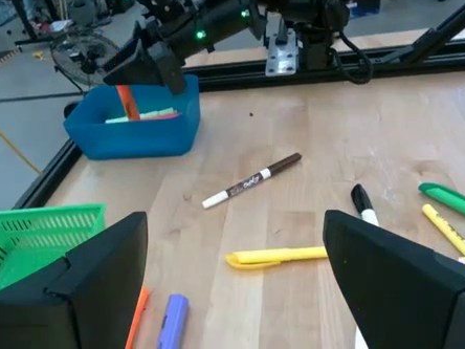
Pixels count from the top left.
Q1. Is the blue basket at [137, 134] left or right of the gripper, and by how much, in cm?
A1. left: 9.6 centimeters

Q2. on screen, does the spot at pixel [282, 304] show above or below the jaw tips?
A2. below

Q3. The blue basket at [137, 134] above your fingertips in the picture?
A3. yes

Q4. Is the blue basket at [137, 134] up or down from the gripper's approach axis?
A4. down

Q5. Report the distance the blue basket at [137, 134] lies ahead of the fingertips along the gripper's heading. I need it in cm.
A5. 34.0 centimeters

